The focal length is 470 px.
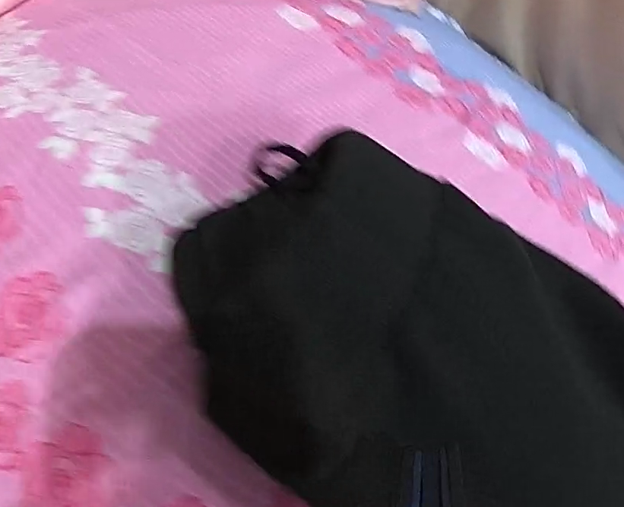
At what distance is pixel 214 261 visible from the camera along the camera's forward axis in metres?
0.19

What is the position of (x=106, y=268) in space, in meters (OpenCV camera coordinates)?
(-0.090, 0.003, 0.190)

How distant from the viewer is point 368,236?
0.20m

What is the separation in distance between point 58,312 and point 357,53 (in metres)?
0.31

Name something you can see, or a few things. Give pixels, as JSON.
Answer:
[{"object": "pink floral bedsheet", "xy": [11, 442]}]

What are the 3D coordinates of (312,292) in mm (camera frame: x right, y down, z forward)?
(0, 14, 178)

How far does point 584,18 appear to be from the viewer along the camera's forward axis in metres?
0.39

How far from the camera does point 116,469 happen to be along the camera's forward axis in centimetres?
14.5

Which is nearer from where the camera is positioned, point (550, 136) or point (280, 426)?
point (280, 426)

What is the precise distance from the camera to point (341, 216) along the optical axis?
0.651 feet

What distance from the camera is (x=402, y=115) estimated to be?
1.102 feet

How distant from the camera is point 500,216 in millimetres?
303

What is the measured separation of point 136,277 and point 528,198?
0.28 meters

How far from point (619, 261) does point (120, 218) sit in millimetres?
365

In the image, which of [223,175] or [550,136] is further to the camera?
[550,136]

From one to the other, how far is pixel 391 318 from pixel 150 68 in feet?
0.74

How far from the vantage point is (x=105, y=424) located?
15.3 centimetres

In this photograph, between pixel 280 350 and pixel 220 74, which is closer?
pixel 280 350
